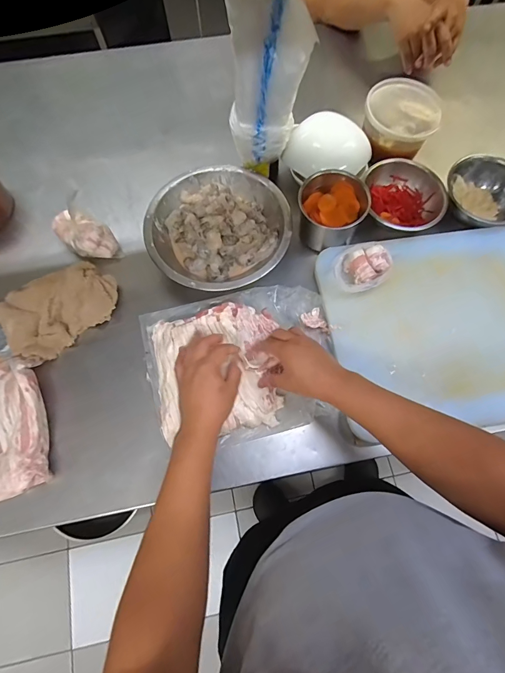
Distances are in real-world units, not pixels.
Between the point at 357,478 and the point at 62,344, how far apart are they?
107.2cm

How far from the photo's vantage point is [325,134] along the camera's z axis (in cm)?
68.4

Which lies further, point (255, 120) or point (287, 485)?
point (287, 485)

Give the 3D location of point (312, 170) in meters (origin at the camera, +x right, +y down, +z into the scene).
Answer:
(0.117, -0.319, 0.698)

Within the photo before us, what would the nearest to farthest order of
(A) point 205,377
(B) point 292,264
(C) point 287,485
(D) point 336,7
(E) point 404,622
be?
(E) point 404,622 < (A) point 205,377 < (B) point 292,264 < (D) point 336,7 < (C) point 287,485

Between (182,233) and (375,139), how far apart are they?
1.387 ft

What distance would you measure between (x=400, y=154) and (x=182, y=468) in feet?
2.313

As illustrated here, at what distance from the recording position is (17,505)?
75.9 centimetres

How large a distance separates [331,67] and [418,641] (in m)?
1.152

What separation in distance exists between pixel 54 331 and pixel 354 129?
2.149 ft

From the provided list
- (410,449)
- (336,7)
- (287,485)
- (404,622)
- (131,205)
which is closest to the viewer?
(404,622)

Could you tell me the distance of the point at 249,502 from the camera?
1.330 m

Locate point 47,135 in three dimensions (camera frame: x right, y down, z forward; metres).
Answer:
(-0.455, -0.444, 0.821)

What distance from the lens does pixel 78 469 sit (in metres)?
0.581

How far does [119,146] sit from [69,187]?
0.970ft

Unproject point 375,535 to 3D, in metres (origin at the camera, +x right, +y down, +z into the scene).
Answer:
(0.111, 0.180, 0.313)

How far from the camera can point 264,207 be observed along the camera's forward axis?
0.674 metres

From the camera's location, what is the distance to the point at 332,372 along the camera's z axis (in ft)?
1.573

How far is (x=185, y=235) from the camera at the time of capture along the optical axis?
650mm

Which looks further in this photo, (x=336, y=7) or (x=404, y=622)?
(x=336, y=7)

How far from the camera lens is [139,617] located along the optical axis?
12.56 inches

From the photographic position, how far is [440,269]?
2.051 feet

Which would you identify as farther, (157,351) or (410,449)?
(157,351)
